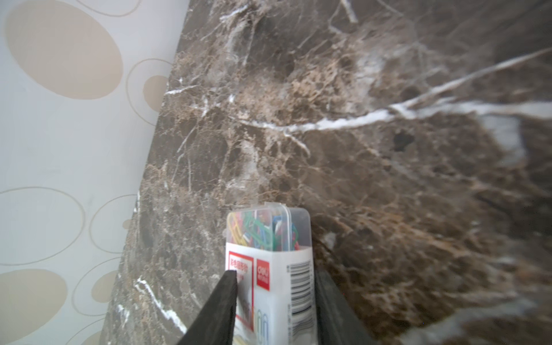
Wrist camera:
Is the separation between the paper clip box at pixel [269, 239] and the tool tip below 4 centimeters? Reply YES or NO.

YES

